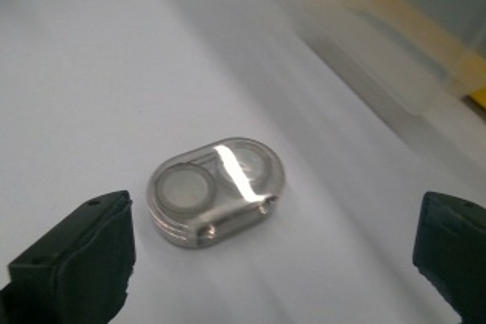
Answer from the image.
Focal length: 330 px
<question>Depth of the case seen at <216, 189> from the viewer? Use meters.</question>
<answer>About 0.148m</answer>
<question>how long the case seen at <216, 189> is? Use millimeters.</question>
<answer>About 64mm</answer>
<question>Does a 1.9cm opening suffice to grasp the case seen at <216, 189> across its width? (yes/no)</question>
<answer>No</answer>
